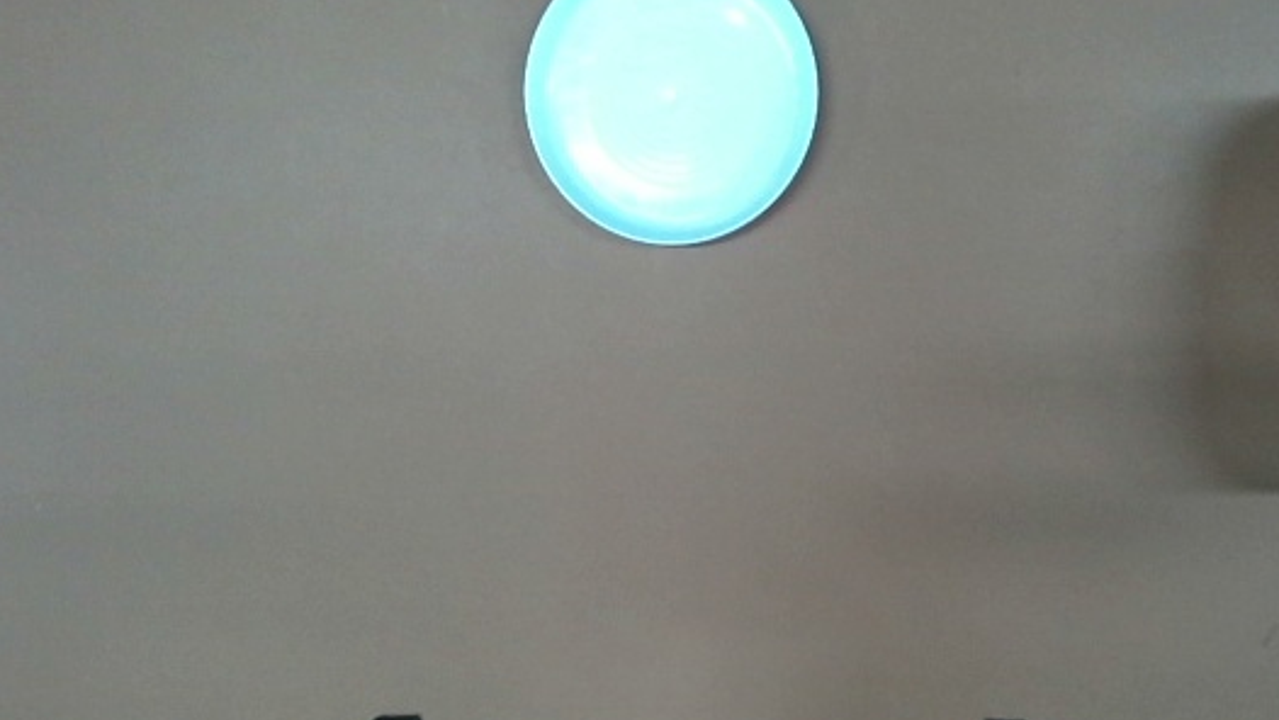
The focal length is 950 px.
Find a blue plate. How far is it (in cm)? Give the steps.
Pixel: (669, 64)
Edge pixels: (526, 92), (818, 92)
Size in pixels = 818 - 526 = 292 px
Actual size ~ 18.5 cm
Depth = focal length * actual size / size in pixels = 950 * 18.5 / 292 = 60.2 cm
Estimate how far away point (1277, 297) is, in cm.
61.2
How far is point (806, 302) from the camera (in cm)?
62.5
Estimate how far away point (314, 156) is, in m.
0.62
